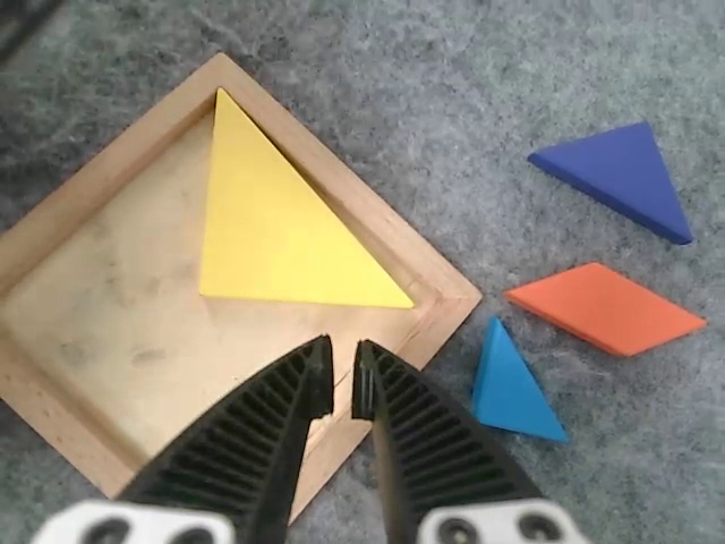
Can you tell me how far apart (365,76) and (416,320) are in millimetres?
91

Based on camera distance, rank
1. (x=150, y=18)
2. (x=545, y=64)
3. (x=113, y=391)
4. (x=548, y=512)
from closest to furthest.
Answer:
(x=548, y=512)
(x=113, y=391)
(x=150, y=18)
(x=545, y=64)

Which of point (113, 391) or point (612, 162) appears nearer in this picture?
point (113, 391)

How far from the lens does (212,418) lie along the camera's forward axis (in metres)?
0.096

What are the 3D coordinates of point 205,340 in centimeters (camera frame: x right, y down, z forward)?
(-5.4, 2.2, 16.3)

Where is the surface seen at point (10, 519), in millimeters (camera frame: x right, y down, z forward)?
(-107, 73, 149)

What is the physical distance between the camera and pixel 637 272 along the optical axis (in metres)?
0.191

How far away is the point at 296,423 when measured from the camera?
0.331ft

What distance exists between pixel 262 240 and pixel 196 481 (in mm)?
91

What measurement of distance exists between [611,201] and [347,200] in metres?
0.098

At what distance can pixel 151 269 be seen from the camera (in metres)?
0.164

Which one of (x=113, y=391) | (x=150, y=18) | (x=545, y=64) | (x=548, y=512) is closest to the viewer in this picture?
(x=548, y=512)

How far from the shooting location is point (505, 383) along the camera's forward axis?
168 millimetres

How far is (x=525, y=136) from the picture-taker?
0.193 m

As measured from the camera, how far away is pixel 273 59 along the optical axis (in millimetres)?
183

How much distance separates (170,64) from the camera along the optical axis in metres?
0.177

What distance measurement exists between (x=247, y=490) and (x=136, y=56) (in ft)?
0.513

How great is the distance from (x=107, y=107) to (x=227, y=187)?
5.1cm

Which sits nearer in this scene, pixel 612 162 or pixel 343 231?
pixel 343 231

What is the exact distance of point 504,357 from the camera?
169 millimetres

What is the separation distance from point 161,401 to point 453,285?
10.0 centimetres

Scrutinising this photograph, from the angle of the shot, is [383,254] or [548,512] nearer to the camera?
[548,512]

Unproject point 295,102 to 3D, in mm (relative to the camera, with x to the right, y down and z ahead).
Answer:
(-28, -61, 182)
